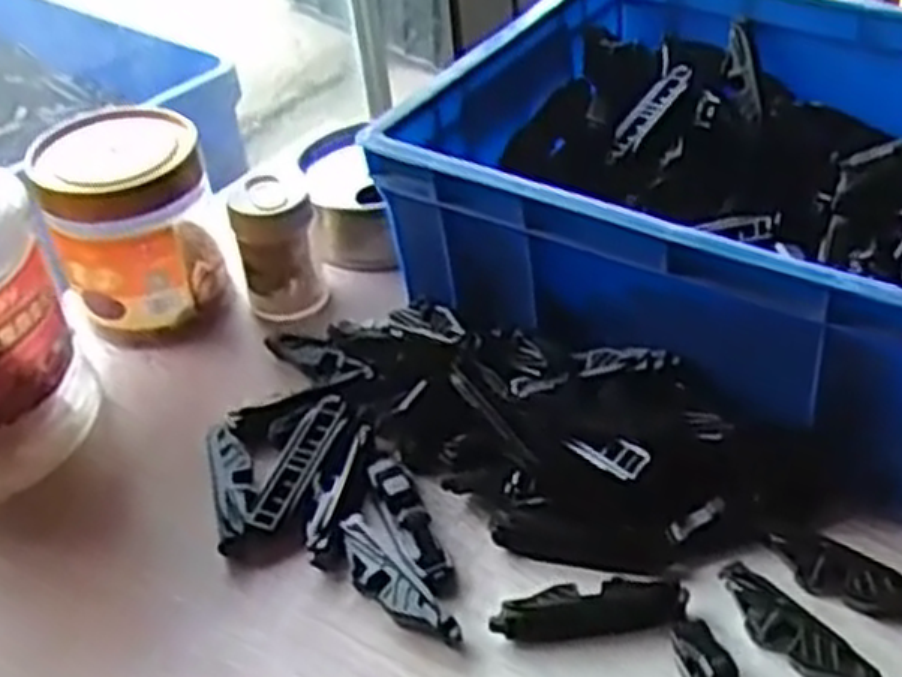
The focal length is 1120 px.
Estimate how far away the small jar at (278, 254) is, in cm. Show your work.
Endpoints: (259, 169), (297, 320)
True size ≈ 9.0 cm
Apparent size = √((297 - 259)² + (320 - 169)²) = 156 px
Depth = focal length · true size / apparent size = 1120 · 9.0 / 156 = 64.6 cm
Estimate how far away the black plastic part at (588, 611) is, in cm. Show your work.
Endpoints: (488, 620), (689, 596)
True size ≈ 8.5 cm
Apparent size = √((689 - 488)² + (620 - 596)²) = 202 px
Depth = focal length · true size / apparent size = 1120 · 8.5 / 202 = 47.1 cm
